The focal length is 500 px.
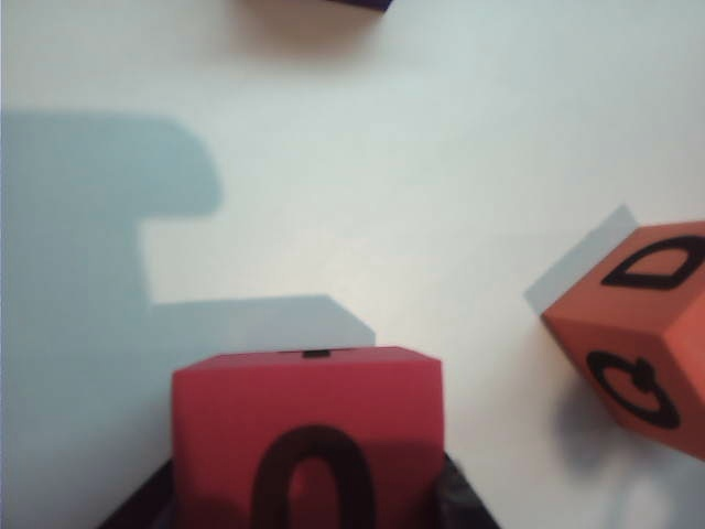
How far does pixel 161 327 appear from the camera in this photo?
14.4 centimetres

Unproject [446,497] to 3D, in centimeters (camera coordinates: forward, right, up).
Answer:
(8.3, 1.4, -3.8)

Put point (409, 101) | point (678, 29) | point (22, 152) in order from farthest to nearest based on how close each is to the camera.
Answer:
point (678, 29) → point (409, 101) → point (22, 152)

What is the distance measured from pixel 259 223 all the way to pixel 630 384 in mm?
122

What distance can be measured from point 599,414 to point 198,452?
14.5 cm

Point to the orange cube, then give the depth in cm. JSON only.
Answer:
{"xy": [651, 332], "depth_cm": 12.7}

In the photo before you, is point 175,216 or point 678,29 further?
point 678,29

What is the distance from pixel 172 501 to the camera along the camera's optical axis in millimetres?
84

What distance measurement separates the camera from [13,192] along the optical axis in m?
0.135

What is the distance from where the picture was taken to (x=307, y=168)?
15.3 centimetres

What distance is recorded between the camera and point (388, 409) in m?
0.093

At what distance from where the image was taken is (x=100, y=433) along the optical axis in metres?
0.140

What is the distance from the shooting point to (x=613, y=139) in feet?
0.585

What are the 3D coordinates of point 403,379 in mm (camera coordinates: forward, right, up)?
(94, 8, -21)

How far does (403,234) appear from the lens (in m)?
0.160

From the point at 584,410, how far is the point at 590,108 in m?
0.106

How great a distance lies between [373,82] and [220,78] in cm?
4.6

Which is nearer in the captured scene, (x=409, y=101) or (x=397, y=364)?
(x=397, y=364)
